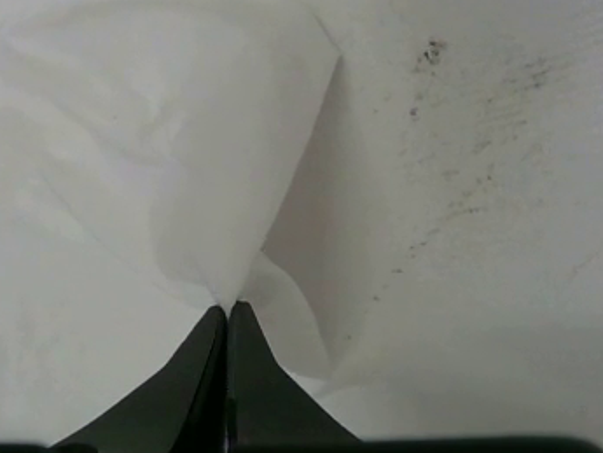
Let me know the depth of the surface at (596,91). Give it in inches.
Approx. 7.3 inches.
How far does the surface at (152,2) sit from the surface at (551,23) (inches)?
Approx. 5.8 inches.
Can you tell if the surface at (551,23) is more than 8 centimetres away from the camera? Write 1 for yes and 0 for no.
1
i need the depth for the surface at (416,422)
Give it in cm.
Approx. 21.6 centimetres.
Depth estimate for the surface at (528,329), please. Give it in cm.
Approx. 19.6 centimetres.
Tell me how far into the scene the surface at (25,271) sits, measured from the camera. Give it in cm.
Approx. 31.8 centimetres.
